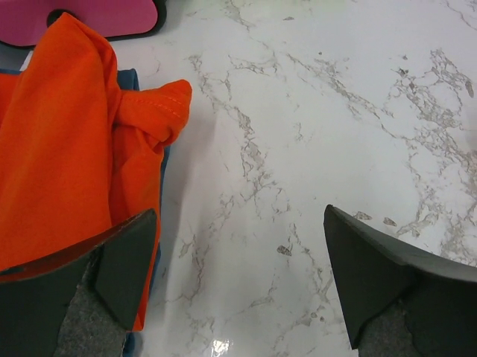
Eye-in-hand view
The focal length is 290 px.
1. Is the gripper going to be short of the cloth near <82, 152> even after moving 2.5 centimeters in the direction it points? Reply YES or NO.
YES
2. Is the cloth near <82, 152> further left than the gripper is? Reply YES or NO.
YES
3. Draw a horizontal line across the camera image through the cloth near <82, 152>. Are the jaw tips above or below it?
below
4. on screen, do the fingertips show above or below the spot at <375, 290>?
above
